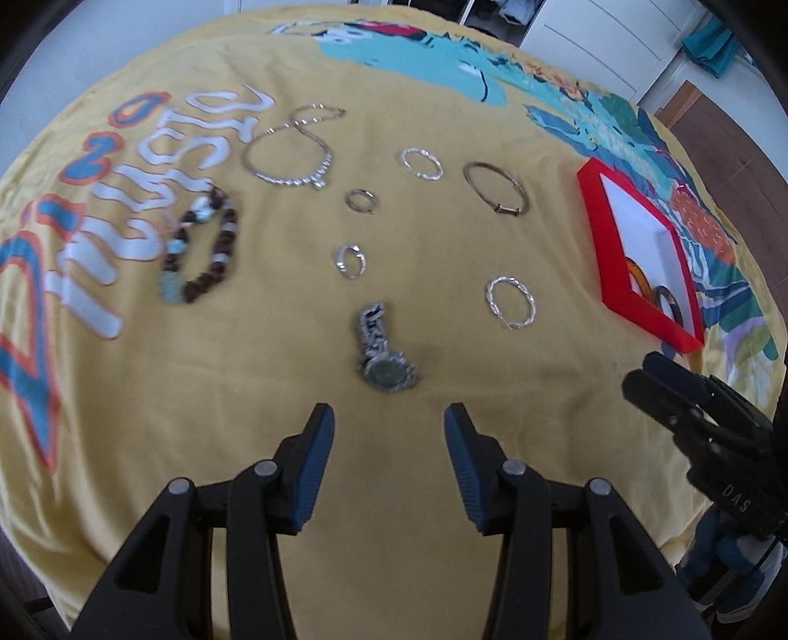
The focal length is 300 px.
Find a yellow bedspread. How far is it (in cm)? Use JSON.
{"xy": [362, 574], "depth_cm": 11.0}
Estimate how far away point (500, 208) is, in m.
0.23
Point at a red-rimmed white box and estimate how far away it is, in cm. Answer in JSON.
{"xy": [628, 227], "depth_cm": 29.8}
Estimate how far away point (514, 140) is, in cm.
29.1
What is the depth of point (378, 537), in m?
0.12
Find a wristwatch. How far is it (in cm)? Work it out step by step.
Location: (384, 368)
Opposite edges: (360, 316), (399, 390)
Apparent size = √((399 − 360)² + (390 − 316)²) = 84 px
Real size ≈ 4.4 cm
Distance from the camera = focal length × real size / apparent size = 300 × 4.4 / 84 = 15.7 cm
